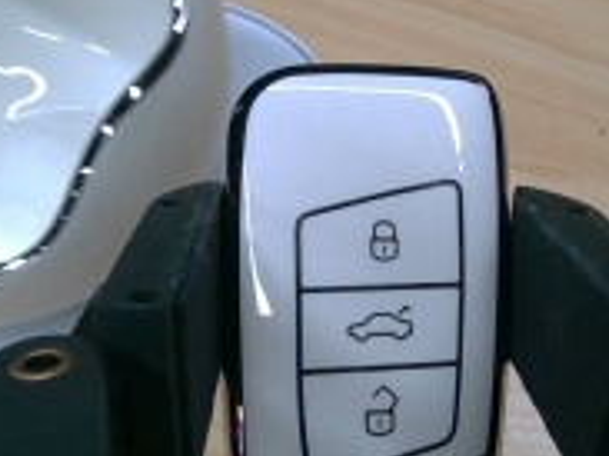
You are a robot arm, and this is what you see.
1. Give the pixel coordinates of a white car key fob.
column 371, row 321
